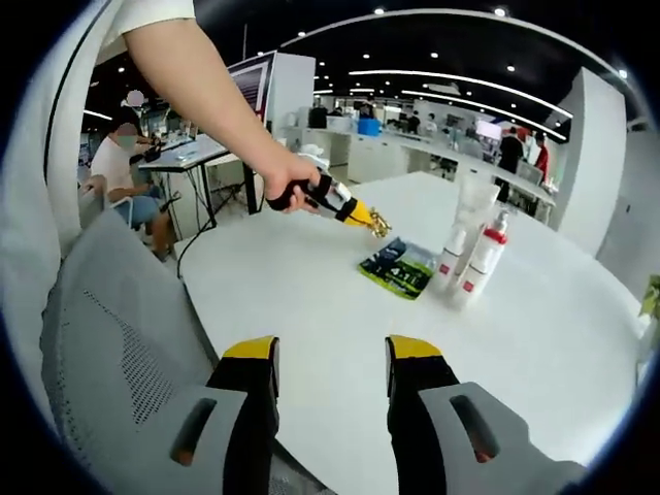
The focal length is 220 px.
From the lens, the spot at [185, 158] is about 0.32m away.
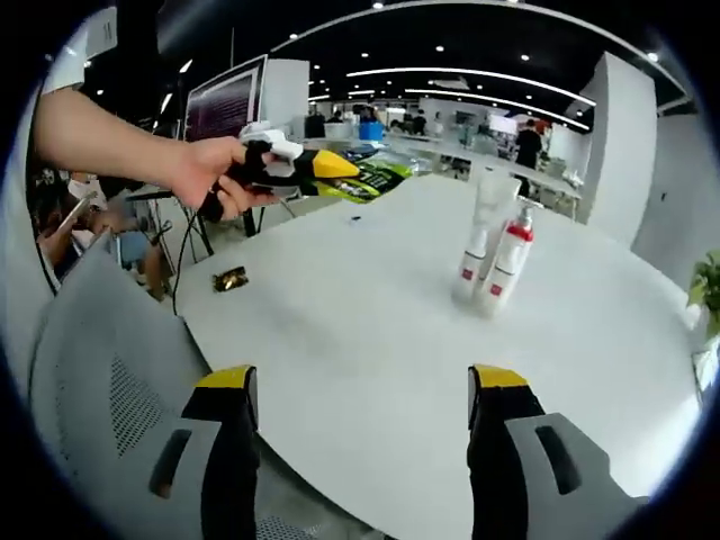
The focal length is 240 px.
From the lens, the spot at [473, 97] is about 4.19m away.
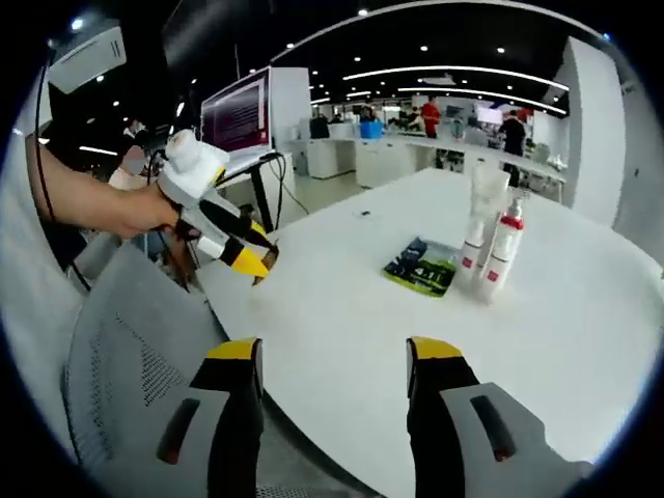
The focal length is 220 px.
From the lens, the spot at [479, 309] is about 0.26m away.
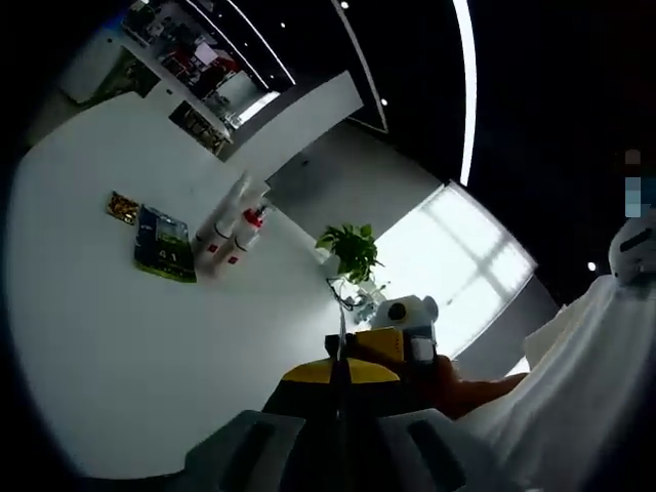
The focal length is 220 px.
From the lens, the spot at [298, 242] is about 1.19m away.
